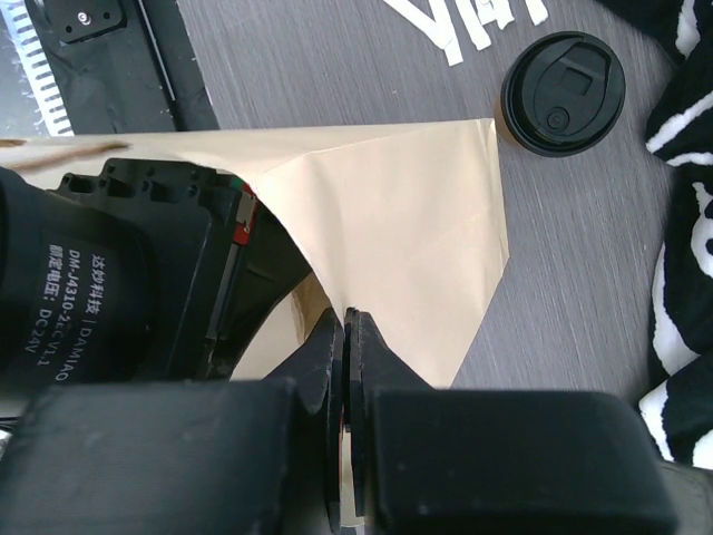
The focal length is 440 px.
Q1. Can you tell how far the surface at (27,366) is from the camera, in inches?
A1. 4 inches

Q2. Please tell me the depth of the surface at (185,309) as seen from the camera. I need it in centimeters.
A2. 11 centimeters

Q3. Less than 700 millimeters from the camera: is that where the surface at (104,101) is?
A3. yes

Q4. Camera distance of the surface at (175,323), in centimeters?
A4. 11 centimeters

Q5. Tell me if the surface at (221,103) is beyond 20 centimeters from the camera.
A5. yes

